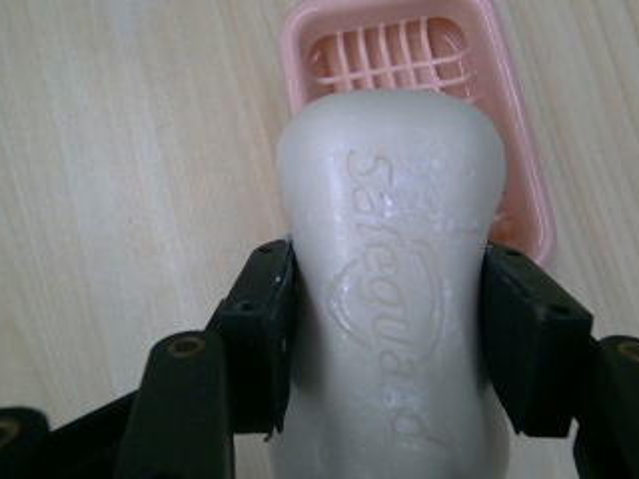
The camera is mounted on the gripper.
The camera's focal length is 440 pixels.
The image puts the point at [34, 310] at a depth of 7.3 inches.
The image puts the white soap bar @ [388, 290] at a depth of 2.7 inches.
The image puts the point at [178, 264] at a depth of 7.3 inches.
